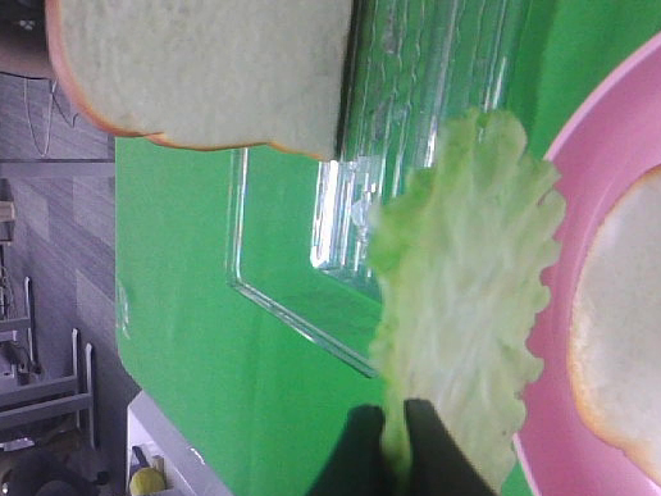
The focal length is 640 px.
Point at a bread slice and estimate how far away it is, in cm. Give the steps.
Position in the image: (183, 73)
Edges: (59, 79), (341, 79)
Apparent size = 341 - 59 = 282 px
Physical size ≈ 12.5 cm
Distance = focal length * physical size / apparent size = 640 * 12.5 / 282 = 28.4 cm
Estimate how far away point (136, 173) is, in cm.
55.2
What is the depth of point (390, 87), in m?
0.300
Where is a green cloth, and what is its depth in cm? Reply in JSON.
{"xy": [260, 400], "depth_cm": 43.2}
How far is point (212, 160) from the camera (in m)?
0.447
